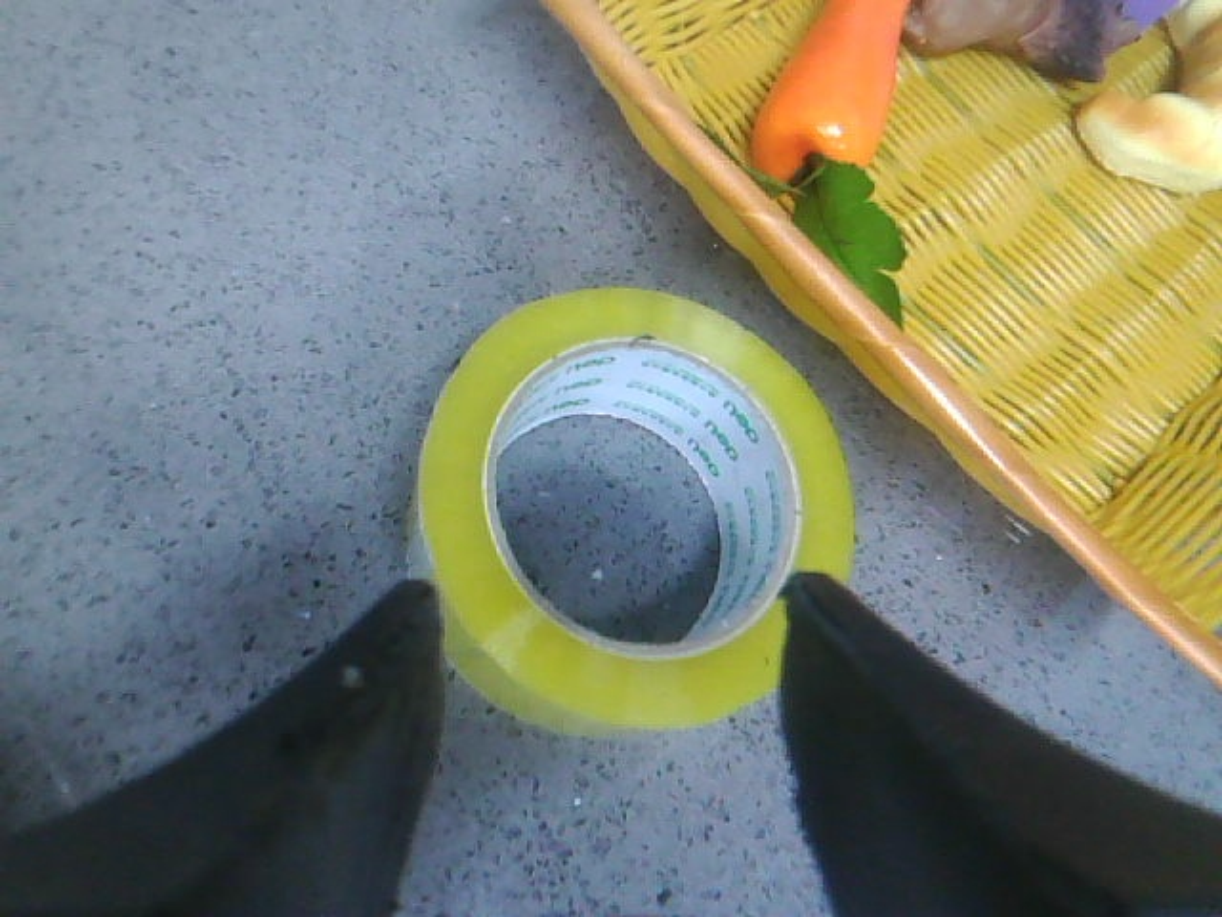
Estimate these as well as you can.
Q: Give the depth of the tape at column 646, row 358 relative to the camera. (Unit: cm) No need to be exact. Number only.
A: 25
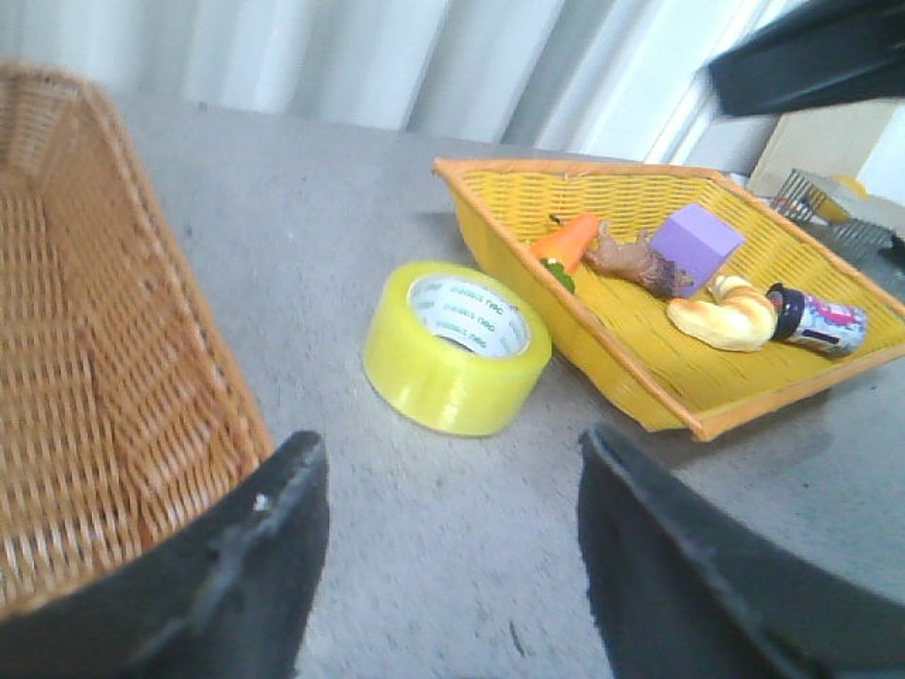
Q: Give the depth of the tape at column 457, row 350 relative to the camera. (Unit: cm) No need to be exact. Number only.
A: 39
